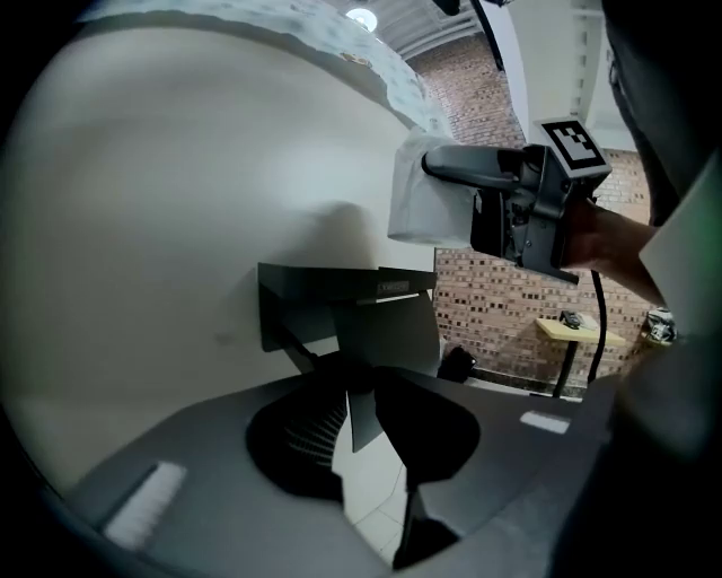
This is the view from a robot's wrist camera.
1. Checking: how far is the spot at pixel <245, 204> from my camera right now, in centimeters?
It's roughly 14.6 cm from the lens.
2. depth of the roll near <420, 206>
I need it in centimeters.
Somewhere near 14.8 cm.
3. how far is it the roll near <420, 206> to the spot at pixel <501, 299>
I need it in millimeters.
Best guess: 2074 mm.
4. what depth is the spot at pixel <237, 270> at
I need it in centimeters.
15.0 cm.
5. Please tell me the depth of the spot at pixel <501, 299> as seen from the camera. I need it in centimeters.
156.9 cm.
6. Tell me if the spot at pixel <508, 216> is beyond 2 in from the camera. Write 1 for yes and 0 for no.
1
